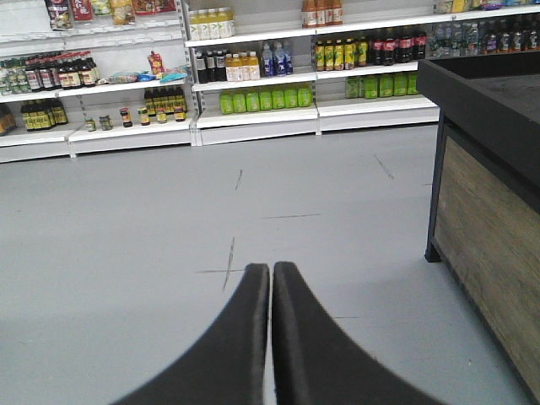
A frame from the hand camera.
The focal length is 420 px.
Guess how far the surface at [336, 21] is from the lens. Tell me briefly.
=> About 2.9 m.
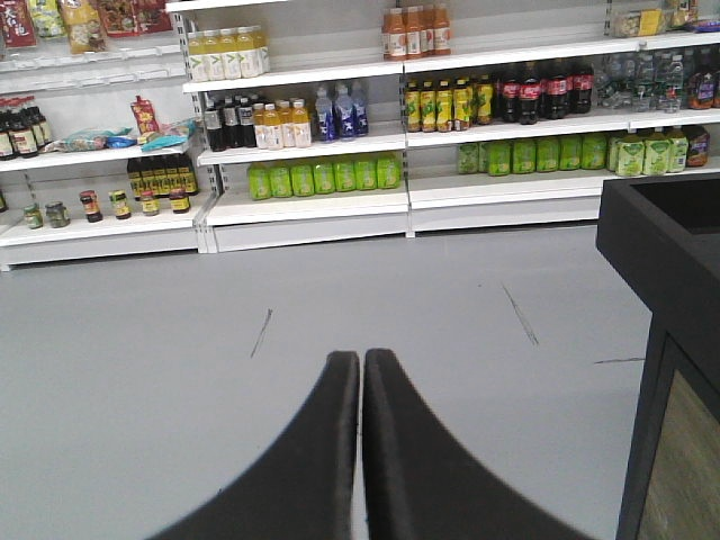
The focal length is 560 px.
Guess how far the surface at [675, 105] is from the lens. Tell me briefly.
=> About 2.3 m.
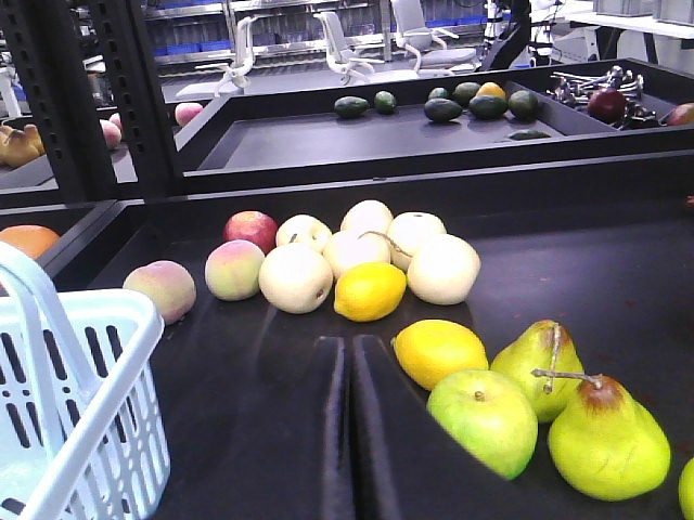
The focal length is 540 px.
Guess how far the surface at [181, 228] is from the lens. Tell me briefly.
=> About 0.9 m.
